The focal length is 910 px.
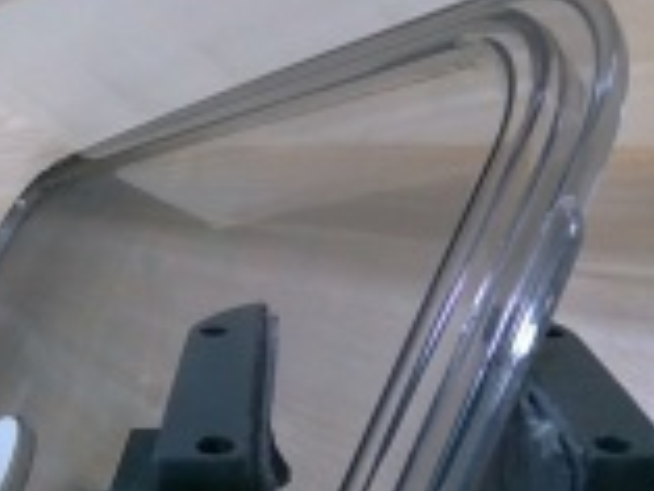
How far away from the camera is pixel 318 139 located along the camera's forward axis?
8.82 inches

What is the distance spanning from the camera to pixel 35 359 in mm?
283

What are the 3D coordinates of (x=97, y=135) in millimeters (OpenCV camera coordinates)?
(-76, -36, 302)

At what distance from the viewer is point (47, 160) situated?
37.0 cm

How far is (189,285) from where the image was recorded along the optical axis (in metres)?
0.244

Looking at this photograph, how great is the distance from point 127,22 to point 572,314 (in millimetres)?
115

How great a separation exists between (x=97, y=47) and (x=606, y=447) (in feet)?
0.590

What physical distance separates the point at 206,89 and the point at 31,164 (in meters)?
0.189

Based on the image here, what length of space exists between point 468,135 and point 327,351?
0.174 feet

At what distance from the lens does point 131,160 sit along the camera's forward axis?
1.008 ft

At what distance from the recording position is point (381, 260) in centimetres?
19.6

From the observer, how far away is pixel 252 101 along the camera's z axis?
0.218 metres

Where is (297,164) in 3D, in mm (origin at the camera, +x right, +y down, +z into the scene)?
(-8, -21, 237)

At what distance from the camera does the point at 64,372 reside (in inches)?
10.47

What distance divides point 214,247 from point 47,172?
0.138 meters

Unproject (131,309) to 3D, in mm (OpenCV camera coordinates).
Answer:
(-57, 19, 259)

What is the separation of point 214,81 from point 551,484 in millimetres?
157

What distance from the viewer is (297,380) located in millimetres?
191
